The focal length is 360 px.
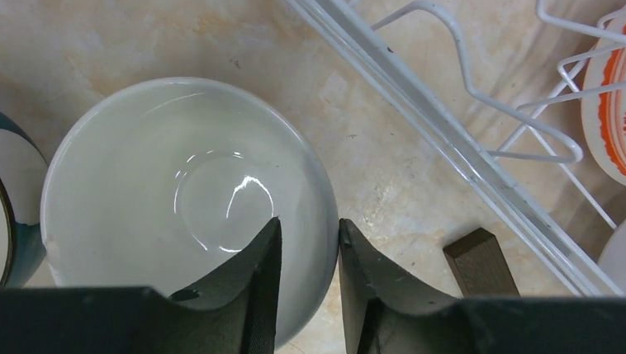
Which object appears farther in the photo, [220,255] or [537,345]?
[220,255]

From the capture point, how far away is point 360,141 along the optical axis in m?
0.206

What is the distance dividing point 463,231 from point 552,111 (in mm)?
91

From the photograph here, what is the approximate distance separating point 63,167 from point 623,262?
0.922ft

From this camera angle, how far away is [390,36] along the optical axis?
19.7 centimetres

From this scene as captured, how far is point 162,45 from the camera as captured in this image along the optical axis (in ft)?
0.599

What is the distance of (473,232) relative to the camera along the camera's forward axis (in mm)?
225

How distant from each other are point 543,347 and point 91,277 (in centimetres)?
16.6

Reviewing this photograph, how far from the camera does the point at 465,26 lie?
202 millimetres

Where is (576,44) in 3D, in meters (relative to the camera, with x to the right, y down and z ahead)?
(0.157, -0.079, 0.212)

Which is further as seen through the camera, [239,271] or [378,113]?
[378,113]

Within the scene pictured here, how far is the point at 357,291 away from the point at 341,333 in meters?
0.156

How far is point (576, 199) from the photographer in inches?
9.18

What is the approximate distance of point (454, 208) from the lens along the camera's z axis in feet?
0.729

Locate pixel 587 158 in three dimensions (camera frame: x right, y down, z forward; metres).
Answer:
(0.177, -0.012, 0.228)

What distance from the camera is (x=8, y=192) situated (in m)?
0.131

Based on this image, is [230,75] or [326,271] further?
[230,75]
